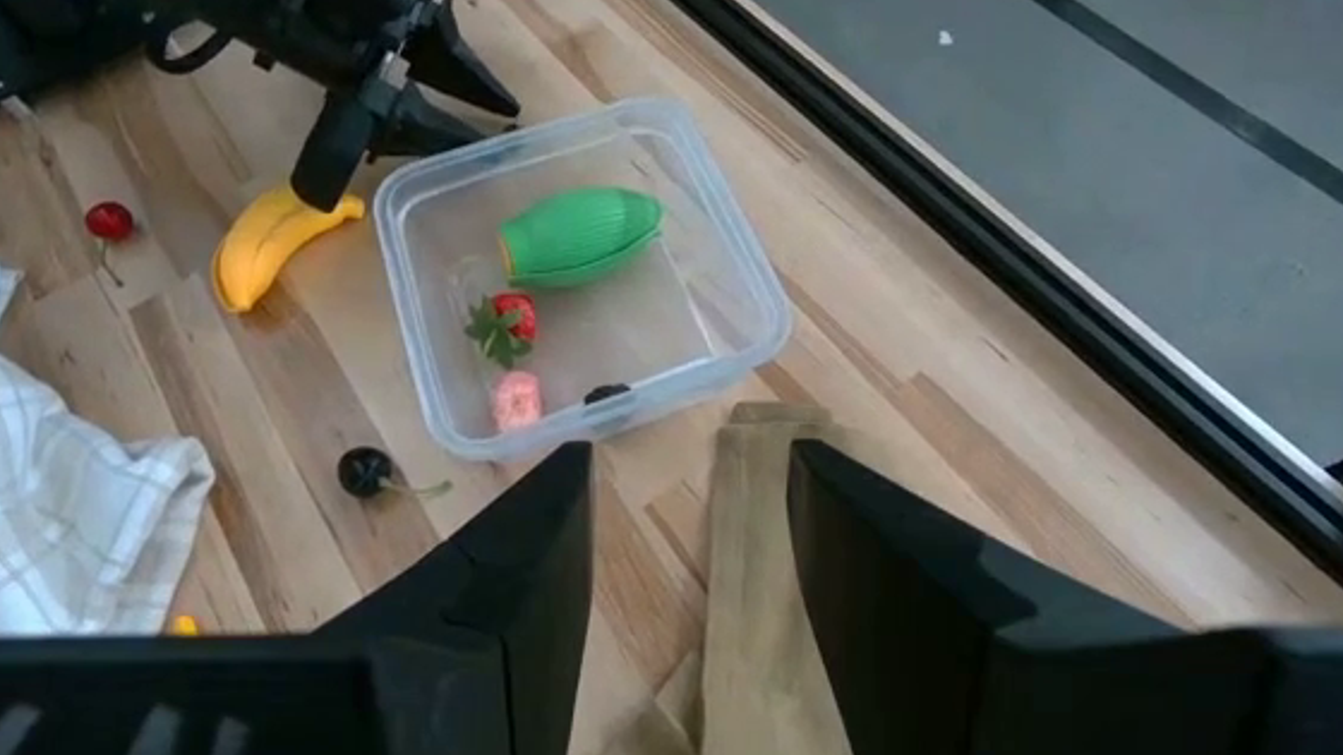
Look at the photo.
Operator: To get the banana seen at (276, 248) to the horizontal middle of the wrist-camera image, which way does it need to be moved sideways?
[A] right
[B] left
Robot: [A] right
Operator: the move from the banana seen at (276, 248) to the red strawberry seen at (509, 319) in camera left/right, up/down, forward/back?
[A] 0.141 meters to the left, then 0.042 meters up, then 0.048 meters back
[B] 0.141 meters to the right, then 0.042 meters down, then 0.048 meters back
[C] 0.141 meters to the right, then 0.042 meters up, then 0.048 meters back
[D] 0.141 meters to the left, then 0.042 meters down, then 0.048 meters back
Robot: [B] 0.141 meters to the right, then 0.042 meters down, then 0.048 meters back
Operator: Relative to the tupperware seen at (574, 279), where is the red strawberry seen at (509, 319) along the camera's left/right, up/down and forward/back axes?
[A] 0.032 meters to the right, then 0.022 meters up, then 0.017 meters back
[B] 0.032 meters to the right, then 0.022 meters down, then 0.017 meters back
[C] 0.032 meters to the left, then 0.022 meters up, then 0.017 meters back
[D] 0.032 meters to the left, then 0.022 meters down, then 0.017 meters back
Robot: [D] 0.032 meters to the left, then 0.022 meters down, then 0.017 meters back
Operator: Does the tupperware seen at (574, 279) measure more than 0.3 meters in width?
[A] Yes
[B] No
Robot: [B] No
